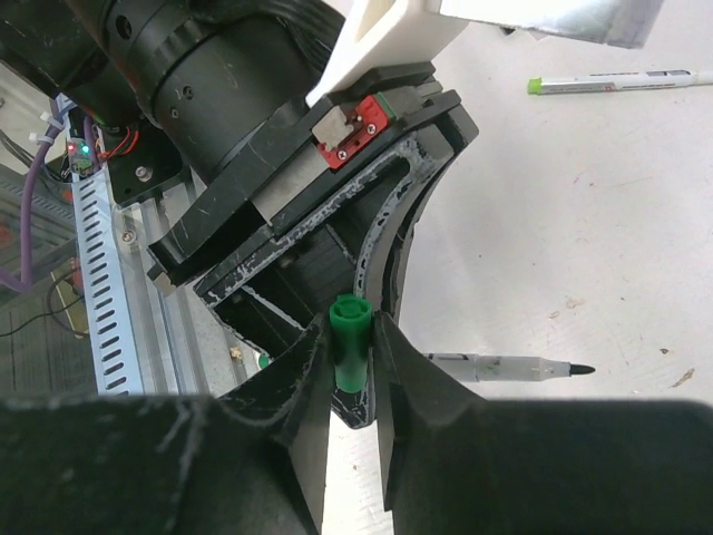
To get the green tube cap at (350, 312) sharp after focusing on the lime green cap at (536, 84), would the focus have to move farther out?
1: no
2: yes
-> 1: no
Is the claim 'the green tube cap at (350, 312) is nearer the camera than the lime green cap at (536, 84)' true?
1: no
2: yes
-> 2: yes
Suppose you tipped the photo onto its side so its top edge faced right. Which of the green tube cap at (350, 312) or the lime green cap at (536, 84) would sit nearer the left edge?
1: the green tube cap
2: the lime green cap
-> 1: the green tube cap
If a tool must reach the green tube cap at (350, 312) from the side facing the lime green cap at (536, 84), is that right or left, from the camera's view?
1: right
2: left
-> 1: right
Which of the lime green cap at (536, 84) or the green tube cap at (350, 312) survives longer if the picture is cropped upward from its bottom?
1: the green tube cap
2: the lime green cap
-> 2: the lime green cap
Dragging the mouse pointer from the green tube cap at (350, 312) to the lime green cap at (536, 84) in this image, which way would it move, left or right?
1: left
2: right
-> 2: right
